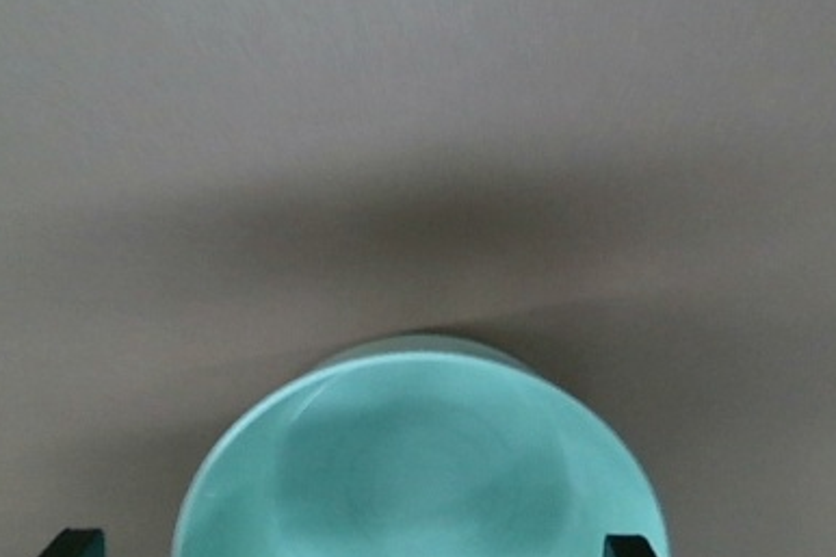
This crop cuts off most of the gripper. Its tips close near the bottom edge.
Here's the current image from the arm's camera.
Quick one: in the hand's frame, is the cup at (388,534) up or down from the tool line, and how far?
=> 3.9 centimetres down.
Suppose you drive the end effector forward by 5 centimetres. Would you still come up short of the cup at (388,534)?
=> Yes.
